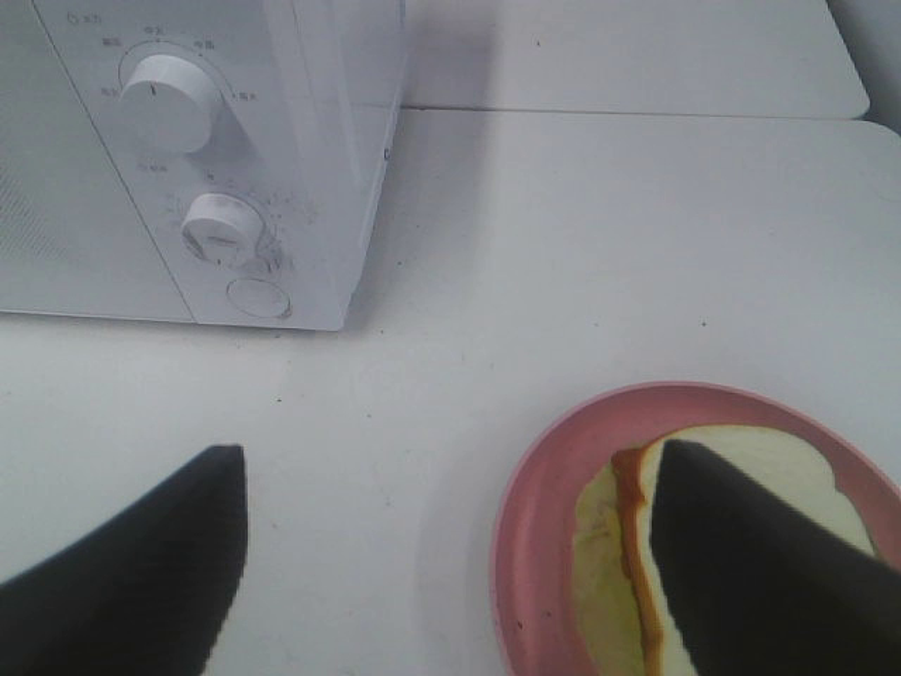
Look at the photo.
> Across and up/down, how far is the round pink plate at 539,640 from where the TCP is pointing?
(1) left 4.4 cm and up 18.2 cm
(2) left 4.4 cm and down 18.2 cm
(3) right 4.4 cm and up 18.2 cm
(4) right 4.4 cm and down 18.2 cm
4
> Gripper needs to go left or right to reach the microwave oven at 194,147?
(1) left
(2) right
1
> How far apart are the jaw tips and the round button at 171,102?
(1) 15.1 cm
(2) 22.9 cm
2
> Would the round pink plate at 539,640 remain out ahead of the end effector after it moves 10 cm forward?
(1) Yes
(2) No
1
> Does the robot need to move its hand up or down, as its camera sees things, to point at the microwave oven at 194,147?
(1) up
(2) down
1
